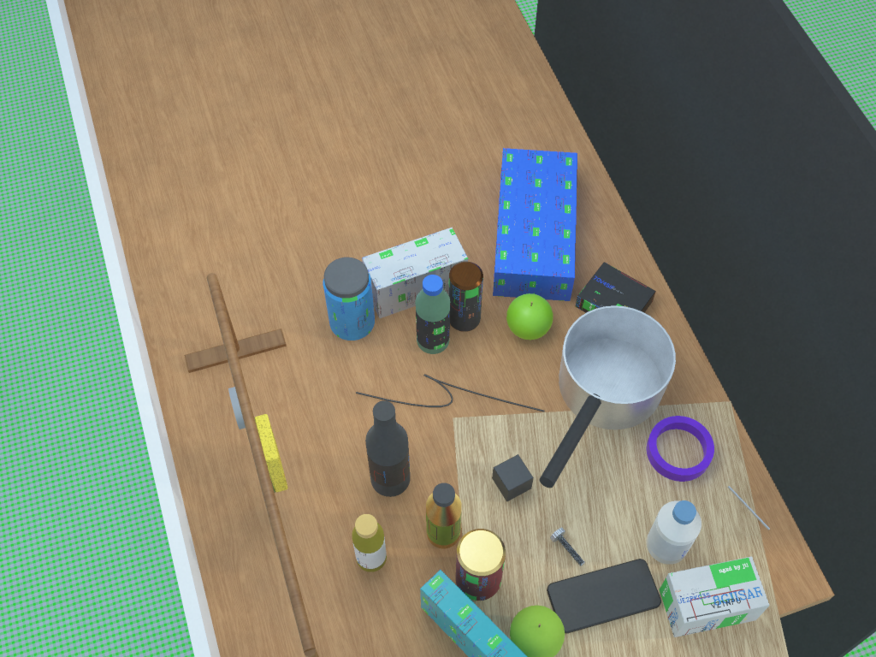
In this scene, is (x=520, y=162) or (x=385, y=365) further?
(x=520, y=162)

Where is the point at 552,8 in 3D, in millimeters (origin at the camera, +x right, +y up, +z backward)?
(275, 772, -2614)

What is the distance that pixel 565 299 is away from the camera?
70.88 inches

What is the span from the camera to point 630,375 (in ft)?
5.664

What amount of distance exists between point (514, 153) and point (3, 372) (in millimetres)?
1603

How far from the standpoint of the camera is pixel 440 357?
1.750 m

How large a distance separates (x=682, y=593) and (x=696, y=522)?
0.098m

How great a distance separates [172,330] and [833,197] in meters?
1.069

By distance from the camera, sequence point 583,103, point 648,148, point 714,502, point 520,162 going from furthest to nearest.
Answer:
point 583,103, point 648,148, point 520,162, point 714,502

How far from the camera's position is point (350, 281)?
1.653m

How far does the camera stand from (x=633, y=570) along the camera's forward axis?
5.121ft

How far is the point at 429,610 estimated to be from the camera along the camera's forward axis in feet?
4.939

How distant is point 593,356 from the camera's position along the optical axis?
174.4 cm

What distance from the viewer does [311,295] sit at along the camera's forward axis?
5.938 feet

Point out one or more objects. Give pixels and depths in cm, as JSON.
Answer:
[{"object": "box", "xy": [614, 291], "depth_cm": 177.4}, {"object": "bolt", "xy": [566, 545], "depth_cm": 157.2}]

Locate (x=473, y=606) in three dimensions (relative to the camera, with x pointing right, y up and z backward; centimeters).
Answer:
(4.7, -37.1, -144.9)

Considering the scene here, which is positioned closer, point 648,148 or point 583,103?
point 648,148

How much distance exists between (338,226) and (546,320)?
1.360 ft
